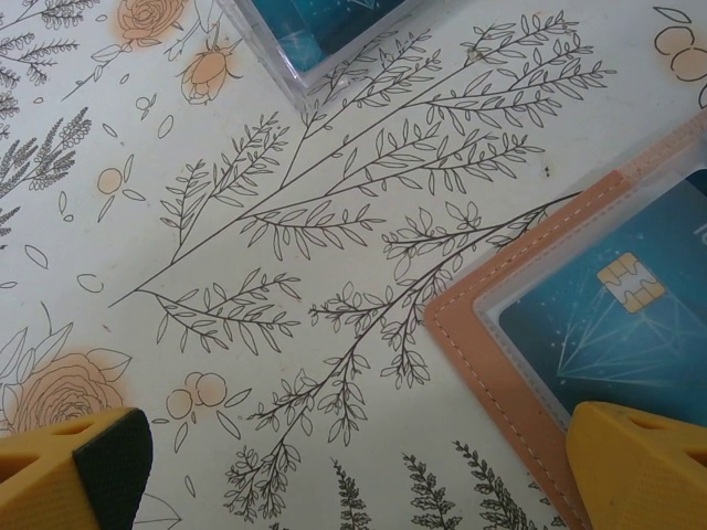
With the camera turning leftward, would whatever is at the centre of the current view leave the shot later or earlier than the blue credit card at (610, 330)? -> Later
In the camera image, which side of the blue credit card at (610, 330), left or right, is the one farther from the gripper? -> Right
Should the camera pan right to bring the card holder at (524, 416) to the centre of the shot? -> Yes
